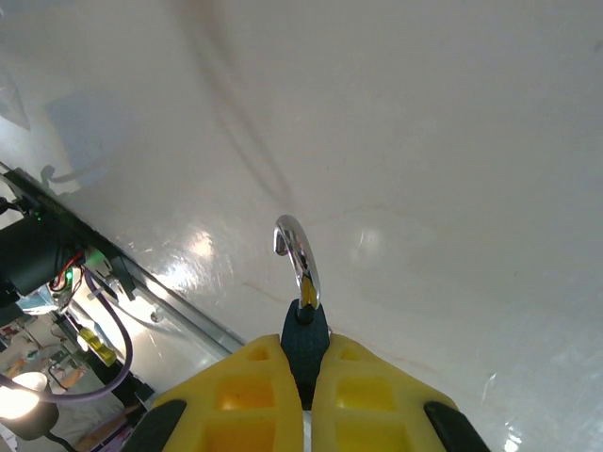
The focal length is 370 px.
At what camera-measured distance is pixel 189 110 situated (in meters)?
0.128

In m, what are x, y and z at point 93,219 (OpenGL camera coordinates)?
(-0.165, 0.005, -0.295)

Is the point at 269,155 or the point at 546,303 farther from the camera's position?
the point at 269,155

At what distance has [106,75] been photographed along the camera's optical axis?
150mm

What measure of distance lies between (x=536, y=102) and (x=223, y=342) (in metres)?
0.245

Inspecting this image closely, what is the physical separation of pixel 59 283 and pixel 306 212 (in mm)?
344

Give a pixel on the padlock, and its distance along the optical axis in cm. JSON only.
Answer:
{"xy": [304, 340], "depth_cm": 8.6}

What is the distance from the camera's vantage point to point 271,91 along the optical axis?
3.92 inches

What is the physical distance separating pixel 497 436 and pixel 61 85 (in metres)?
0.242

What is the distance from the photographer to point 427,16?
2.62 inches

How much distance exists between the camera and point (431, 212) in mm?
90

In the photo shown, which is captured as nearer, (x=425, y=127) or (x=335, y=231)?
(x=425, y=127)

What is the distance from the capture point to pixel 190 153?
14.4 cm

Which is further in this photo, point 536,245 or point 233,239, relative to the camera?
point 233,239

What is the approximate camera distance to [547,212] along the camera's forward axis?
0.073m

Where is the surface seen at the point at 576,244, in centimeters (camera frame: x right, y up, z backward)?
(5.5, -0.4, -7.3)

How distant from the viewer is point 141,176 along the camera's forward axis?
0.611 feet

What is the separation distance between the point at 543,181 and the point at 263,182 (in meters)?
0.081
